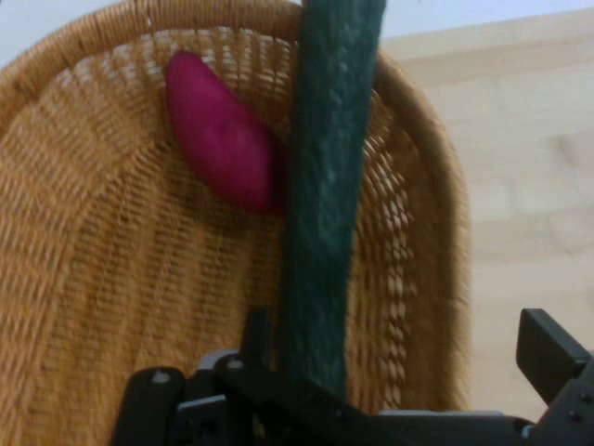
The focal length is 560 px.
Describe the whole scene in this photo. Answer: A woven wicker basket sits on a pale wood-look surface, holding a smooth magenta item that looks like a sweet potato. A long dark green item resembling a cucumber extends over the basket from the top of the view. Black parts of a gripper are visible along the bottom edge.
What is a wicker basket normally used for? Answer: Holding or carrying things
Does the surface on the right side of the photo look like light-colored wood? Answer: Yes, it does.
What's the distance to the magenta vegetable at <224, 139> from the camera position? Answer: 30.4 centimetres
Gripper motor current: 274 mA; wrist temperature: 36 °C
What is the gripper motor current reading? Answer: The gripper motor current is 274 mA.
